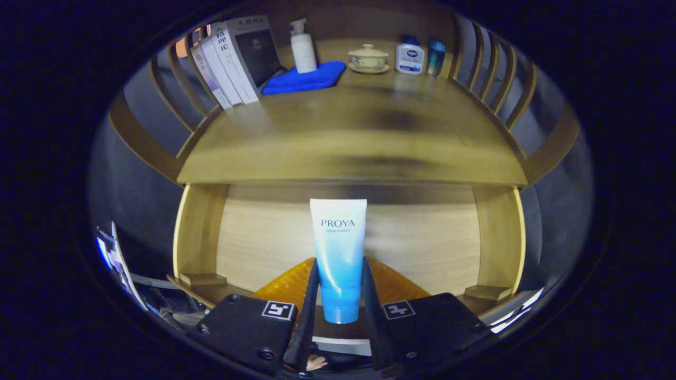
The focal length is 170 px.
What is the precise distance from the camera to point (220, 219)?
275mm

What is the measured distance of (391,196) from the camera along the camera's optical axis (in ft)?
0.85

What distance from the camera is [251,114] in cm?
22.1

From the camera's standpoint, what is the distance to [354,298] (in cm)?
11.8

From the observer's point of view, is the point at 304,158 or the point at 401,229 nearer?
the point at 304,158

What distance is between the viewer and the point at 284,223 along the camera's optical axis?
0.859 ft

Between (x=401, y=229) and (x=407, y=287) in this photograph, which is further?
(x=401, y=229)

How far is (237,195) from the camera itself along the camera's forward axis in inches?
11.70

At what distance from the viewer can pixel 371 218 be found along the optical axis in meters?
0.25

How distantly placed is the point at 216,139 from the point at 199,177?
81 mm

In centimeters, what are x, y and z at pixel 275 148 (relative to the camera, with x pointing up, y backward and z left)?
(5.8, -17.7, 7.7)

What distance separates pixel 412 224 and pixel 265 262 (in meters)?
0.24

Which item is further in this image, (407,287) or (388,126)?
(388,126)

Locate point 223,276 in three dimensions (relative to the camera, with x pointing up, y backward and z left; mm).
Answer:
(-184, -221, 229)

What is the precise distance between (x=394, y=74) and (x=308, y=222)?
0.39 meters

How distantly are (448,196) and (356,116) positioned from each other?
0.21 m

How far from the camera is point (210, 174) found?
17.0 cm
